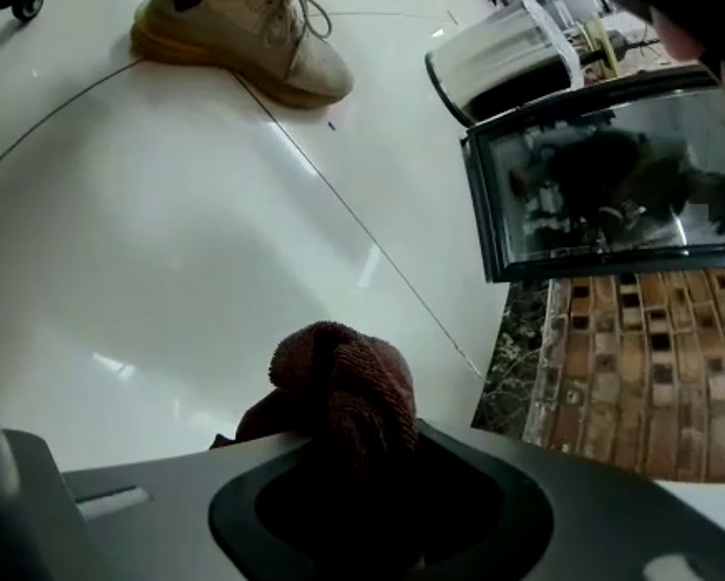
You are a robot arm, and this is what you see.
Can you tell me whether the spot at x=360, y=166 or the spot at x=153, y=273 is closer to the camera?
The spot at x=153, y=273 is the nearer one.
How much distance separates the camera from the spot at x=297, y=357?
104 millimeters, roughly.
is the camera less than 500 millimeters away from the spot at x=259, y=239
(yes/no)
Yes
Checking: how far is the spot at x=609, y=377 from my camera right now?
Approximately 348 millimeters.
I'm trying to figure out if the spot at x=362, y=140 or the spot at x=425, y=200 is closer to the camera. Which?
That would be the spot at x=362, y=140.
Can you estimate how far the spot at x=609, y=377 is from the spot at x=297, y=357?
Close to 591 millimeters.
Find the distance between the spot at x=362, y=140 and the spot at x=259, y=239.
I get 221 millimeters.
